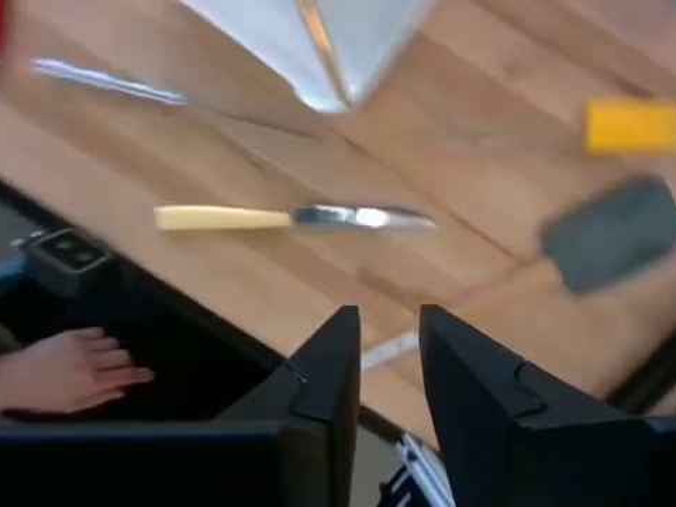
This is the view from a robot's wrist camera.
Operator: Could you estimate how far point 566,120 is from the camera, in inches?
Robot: Around 11.9 inches.
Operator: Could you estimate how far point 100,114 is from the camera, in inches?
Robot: Around 14.5 inches.
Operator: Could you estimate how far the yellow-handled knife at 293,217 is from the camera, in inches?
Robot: Around 14.1 inches.
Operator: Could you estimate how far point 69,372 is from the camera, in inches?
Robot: Around 15.6 inches.
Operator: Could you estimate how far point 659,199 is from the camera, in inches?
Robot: Around 12.0 inches.
